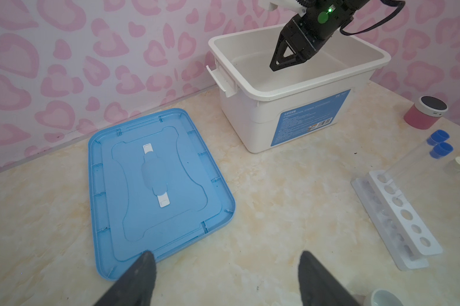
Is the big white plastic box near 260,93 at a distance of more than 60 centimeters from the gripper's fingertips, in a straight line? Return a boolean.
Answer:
False
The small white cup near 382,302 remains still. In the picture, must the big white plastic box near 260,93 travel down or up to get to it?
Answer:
Down.
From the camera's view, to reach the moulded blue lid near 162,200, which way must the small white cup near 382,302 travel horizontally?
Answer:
Left.
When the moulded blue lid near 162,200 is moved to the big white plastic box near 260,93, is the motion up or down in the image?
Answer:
Up.
